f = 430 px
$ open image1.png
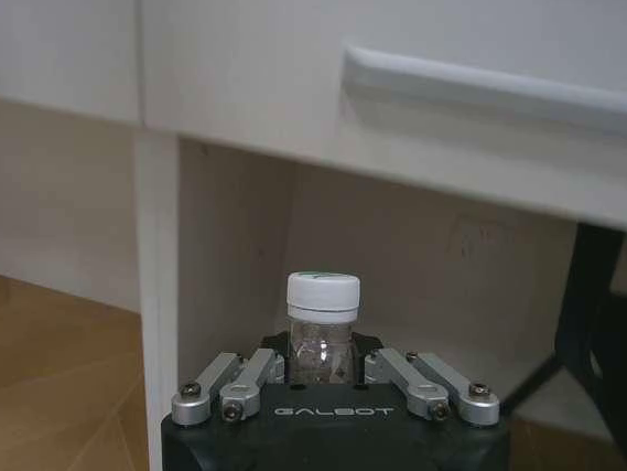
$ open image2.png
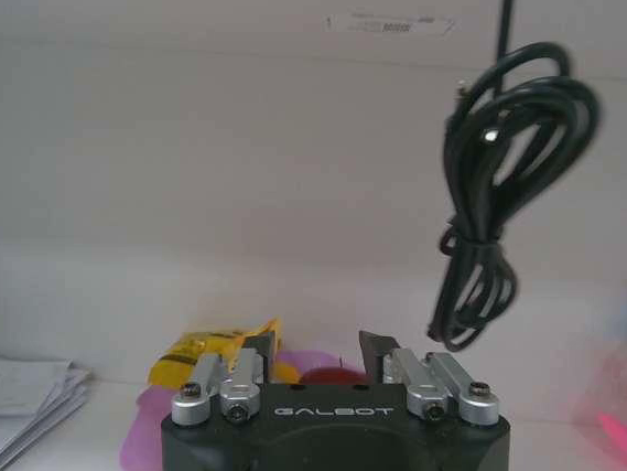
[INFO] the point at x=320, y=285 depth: 473 mm
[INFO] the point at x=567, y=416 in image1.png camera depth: 833 mm
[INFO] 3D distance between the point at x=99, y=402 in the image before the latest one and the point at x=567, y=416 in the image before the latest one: 870 mm
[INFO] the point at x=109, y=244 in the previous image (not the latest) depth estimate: 919 mm
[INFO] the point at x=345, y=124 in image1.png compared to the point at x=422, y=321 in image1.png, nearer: the point at x=345, y=124 in image1.png
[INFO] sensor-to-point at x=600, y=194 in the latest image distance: 441 mm
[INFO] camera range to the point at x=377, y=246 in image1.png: 763 mm
